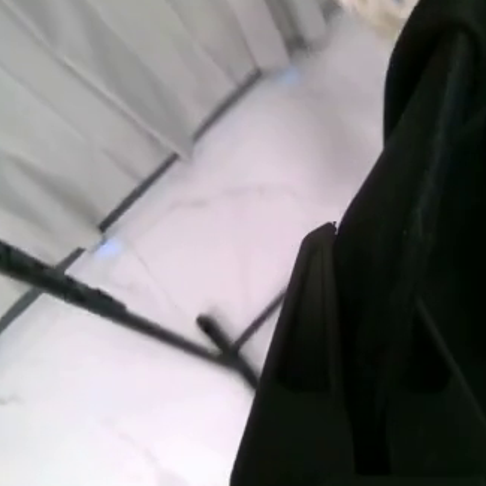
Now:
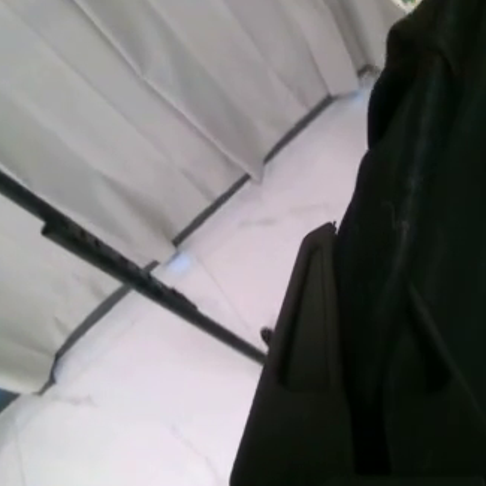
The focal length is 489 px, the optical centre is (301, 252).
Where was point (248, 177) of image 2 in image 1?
[177, 156]
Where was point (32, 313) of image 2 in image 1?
out of view
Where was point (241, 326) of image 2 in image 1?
[176, 314]
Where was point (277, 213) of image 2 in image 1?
[209, 194]
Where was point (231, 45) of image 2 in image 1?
[151, 16]
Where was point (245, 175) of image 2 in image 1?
[174, 155]
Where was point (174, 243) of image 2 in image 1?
[100, 228]
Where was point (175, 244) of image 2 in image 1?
[101, 229]
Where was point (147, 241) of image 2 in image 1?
[69, 228]
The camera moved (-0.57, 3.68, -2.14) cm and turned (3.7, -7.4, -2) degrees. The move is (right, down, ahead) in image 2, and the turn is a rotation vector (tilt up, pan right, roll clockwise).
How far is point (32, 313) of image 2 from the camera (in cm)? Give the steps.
Same point in image 1: out of view, so can't triangulate
Depth by eye ≈ 151.1 cm
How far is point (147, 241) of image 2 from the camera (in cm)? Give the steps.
Same point in image 1: (69, 228)
Lens distortion: small
Without the rotation = (69, 228) rotated by (-3.7, 7.4, 2) degrees = (143, 253)
Disparity in y = 253 - 241 = 12 px
Pixels from centre = 253 - 252 = 1 px
Depth = (focal length · move down - pixels from centre · move ahead) / disparity = (489 · 3.68 - 1 · (-2.14)) / 12 = (1799.52 - (-2.14)) / 12 = 1801.66 / 12 = 150.1 cm
